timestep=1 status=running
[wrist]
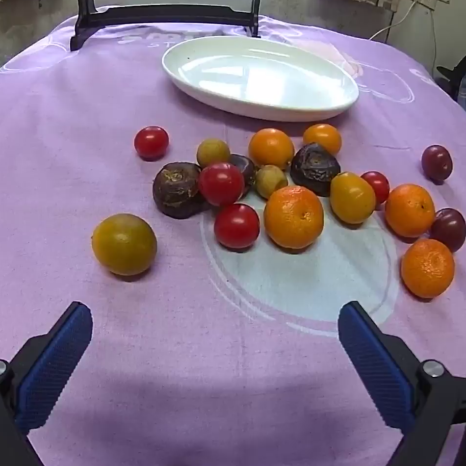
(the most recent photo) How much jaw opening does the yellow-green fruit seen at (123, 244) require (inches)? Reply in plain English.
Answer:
Somewhere near 1.6 inches.
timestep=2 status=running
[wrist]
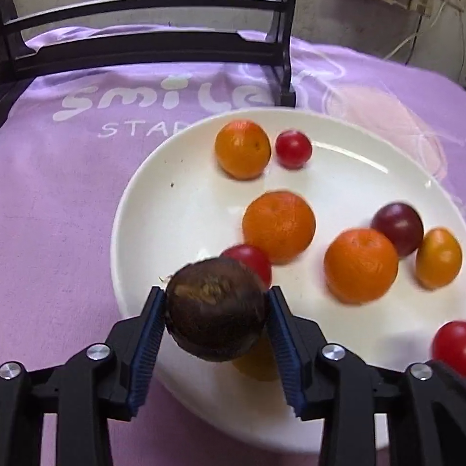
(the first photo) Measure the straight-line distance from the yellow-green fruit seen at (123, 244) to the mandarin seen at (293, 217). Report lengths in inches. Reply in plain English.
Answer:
4.2 inches or so.
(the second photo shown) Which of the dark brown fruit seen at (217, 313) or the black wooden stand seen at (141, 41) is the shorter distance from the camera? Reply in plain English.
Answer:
The dark brown fruit is the nearer one.
